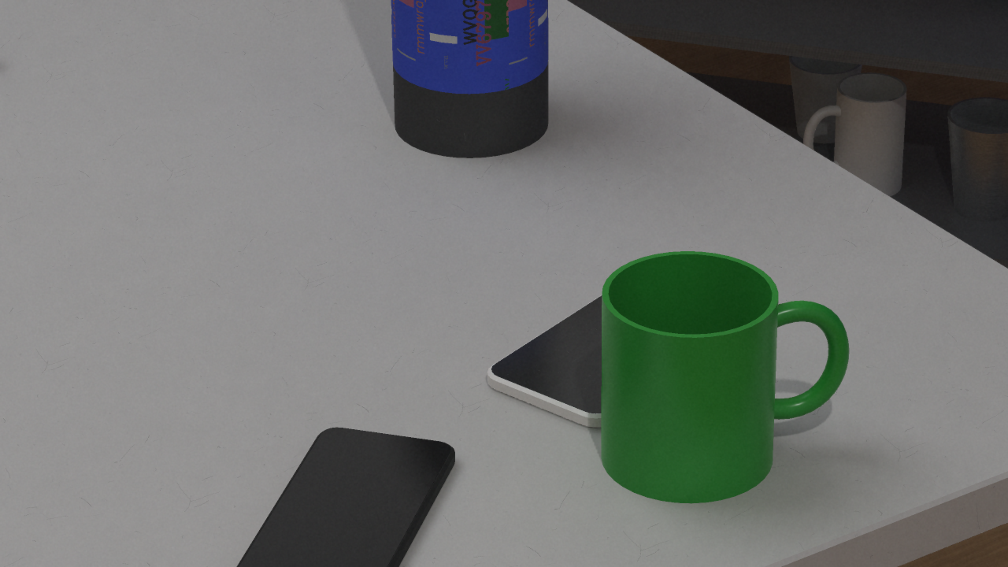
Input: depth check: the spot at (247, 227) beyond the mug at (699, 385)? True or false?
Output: True
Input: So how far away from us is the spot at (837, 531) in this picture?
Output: Approximately 1.51 meters
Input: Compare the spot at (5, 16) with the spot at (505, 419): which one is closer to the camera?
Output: The spot at (505, 419)
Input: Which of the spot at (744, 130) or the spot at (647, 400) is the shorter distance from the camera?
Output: The spot at (647, 400)
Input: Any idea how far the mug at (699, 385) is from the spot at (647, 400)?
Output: Approximately 0.03 meters
